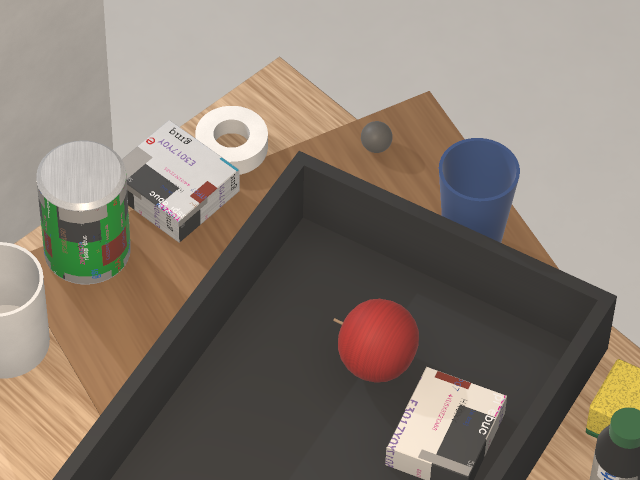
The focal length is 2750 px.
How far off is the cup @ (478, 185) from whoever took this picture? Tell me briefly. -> Somewhere near 234 centimetres.
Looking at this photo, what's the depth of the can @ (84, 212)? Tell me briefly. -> Roughly 225 centimetres from the viewpoint.
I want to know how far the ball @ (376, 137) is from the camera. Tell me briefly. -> That's 241 centimetres.
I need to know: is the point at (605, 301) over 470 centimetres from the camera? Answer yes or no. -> No
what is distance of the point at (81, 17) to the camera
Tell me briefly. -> Depth: 272 centimetres.
